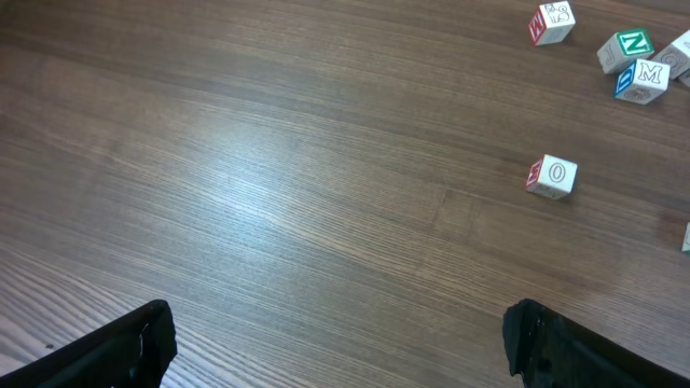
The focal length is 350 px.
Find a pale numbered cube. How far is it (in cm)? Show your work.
Position in the image: (643, 79)
Opposite edges: (638, 102), (646, 61)
Apparent size = √((646 − 638)² + (102 − 61)²) = 42 px
Real size ≈ 4.1 cm
Distance = focal length × real size ÷ apparent size = 350 × 4.1 ÷ 42 = 34.2 cm
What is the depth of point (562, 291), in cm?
33.0
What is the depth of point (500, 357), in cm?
31.8
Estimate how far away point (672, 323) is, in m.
0.317
